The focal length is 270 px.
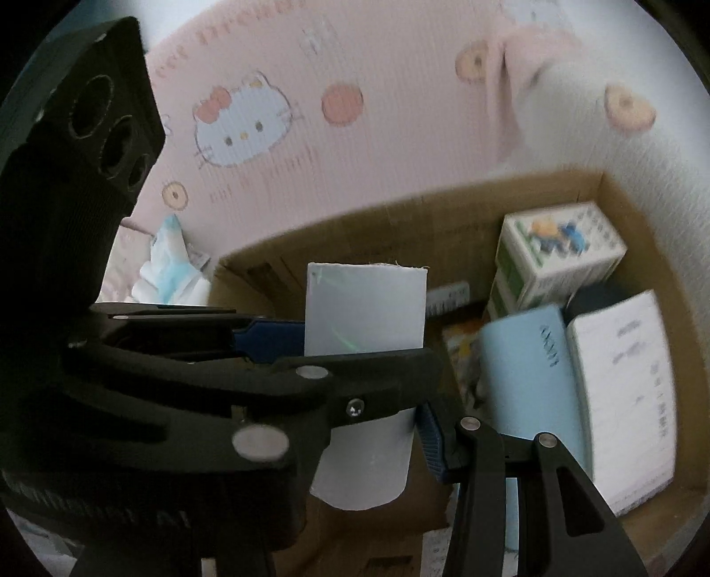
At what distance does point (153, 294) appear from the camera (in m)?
0.399

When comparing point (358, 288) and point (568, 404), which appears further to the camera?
point (568, 404)

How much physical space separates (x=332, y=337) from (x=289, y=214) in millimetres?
433

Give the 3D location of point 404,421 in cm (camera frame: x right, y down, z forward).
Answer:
(1.9, 4.8, 9.8)

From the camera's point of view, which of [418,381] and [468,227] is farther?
[468,227]

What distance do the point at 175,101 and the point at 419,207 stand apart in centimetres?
47.5

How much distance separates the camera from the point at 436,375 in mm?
95

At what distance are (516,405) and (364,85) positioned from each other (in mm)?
471

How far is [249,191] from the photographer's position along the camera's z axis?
1.474 feet

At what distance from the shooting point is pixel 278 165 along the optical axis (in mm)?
429

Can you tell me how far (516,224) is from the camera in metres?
0.150

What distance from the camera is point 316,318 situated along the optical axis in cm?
9.5

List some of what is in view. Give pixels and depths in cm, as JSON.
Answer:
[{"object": "pale blue box", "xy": [533, 377], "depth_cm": 13.4}]

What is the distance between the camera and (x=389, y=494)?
0.098m

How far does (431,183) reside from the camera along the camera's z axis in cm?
39.0

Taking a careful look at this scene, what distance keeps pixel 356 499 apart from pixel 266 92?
0.519 metres

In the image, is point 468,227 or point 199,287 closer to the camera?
point 468,227

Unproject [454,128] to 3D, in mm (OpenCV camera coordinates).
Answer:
(158, -273, 353)
